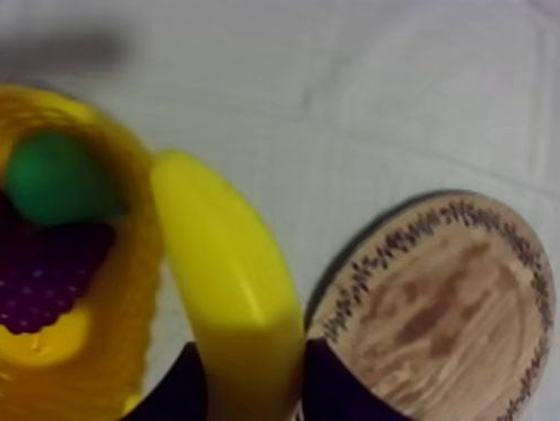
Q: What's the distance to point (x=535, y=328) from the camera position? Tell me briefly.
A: The distance between the lens and point (x=535, y=328) is 42 centimeters.
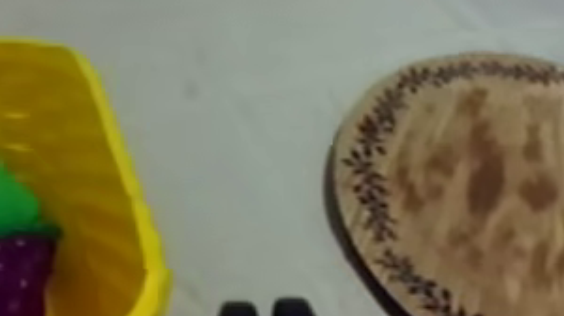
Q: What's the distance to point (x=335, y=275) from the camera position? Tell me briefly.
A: The distance between the lens and point (x=335, y=275) is 41 centimeters.
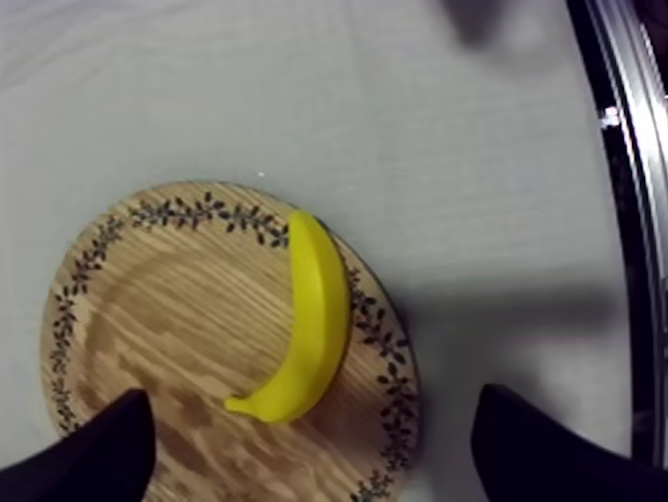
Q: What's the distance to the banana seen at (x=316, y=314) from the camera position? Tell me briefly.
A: The distance between the lens and the banana seen at (x=316, y=314) is 26 centimeters.
